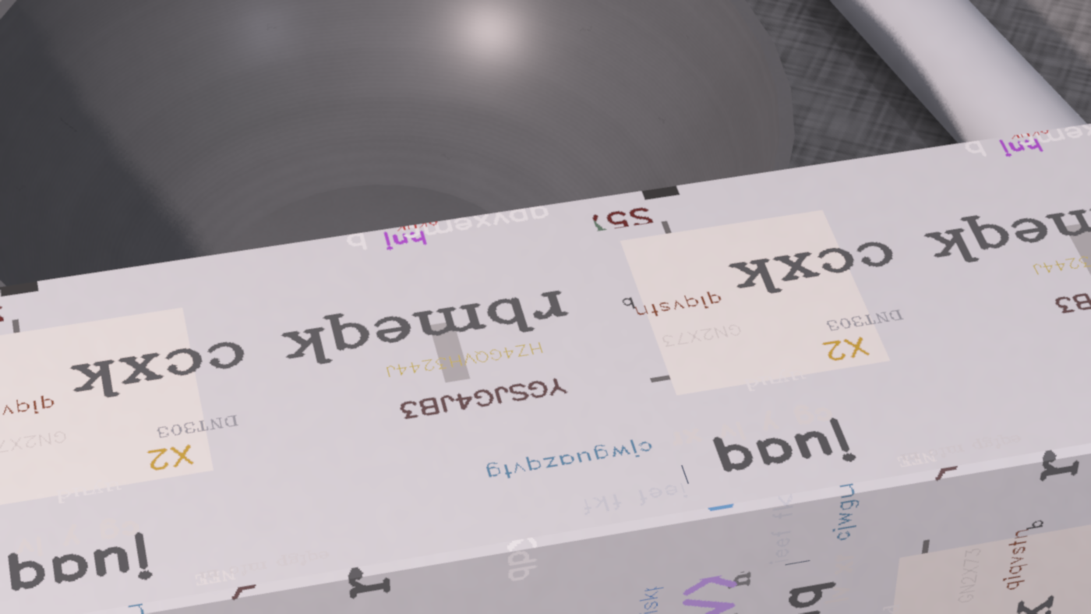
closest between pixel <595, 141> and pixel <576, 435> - Pixel <576, 435>
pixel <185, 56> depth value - 64.6 centimeters
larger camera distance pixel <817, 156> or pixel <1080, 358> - Pixel <817, 156>
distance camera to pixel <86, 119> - 62.8 centimeters
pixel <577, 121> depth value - 64.4 centimeters
